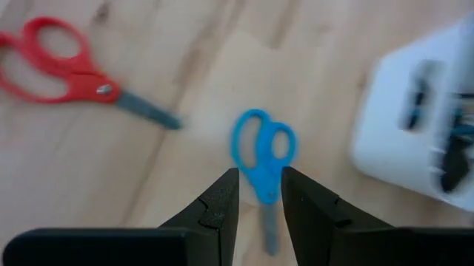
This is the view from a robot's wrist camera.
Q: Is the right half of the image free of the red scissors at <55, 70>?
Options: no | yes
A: yes
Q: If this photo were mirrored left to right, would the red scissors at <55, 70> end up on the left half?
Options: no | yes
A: no
